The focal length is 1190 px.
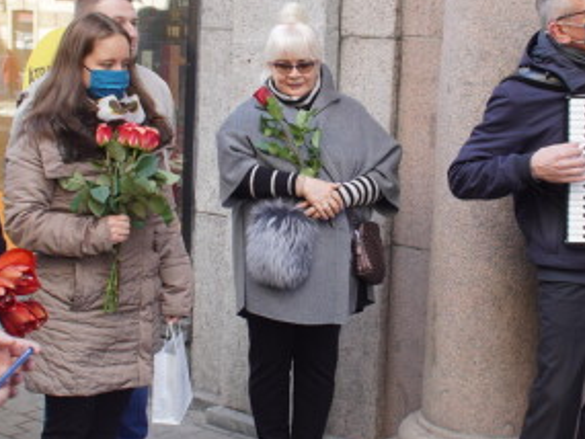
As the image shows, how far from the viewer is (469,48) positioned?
182 inches

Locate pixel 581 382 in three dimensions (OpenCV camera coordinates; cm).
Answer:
(103, 58, 421)

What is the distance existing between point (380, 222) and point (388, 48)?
793 millimetres

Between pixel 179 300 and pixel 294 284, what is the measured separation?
54 cm

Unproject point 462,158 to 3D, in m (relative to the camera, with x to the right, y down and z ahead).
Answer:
(0.61, -0.22, 4.24)

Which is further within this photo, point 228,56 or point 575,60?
point 228,56

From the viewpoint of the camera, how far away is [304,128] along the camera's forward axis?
4811 mm

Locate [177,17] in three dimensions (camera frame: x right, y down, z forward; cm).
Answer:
(-65, -115, 678)

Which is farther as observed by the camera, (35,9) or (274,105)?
(35,9)

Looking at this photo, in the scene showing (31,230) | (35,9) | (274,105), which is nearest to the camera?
(31,230)

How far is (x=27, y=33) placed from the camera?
26.6 ft

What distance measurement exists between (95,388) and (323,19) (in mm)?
2172

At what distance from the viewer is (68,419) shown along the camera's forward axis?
419 centimetres

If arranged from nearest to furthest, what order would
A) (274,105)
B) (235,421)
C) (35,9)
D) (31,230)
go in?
(31,230)
(274,105)
(235,421)
(35,9)

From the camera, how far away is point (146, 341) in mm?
4289

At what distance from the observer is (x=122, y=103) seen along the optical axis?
413cm

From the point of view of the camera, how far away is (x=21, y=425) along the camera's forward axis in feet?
19.7

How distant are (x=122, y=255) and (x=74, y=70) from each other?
26.3 inches

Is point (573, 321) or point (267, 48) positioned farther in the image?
point (267, 48)

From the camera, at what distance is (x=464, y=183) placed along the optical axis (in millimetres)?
4200

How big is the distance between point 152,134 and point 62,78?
38 centimetres

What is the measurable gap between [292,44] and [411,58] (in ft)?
2.46

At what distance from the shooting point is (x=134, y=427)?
16.6 feet
